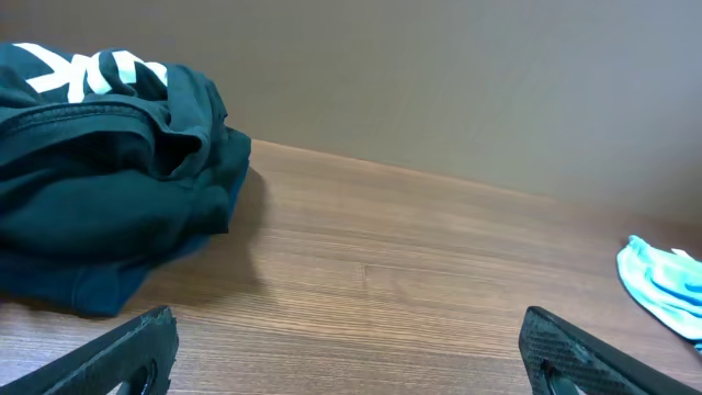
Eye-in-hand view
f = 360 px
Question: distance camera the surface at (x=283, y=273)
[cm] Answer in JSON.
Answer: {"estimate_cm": 35.0}

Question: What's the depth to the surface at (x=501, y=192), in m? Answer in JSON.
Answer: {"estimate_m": 0.653}

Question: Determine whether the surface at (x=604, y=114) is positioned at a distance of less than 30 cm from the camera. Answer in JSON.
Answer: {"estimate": false}

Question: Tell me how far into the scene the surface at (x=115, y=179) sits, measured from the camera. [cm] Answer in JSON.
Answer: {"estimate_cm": 26.0}

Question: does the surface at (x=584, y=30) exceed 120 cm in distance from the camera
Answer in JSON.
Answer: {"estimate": false}

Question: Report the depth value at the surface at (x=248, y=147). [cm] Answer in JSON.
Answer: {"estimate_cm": 41.9}

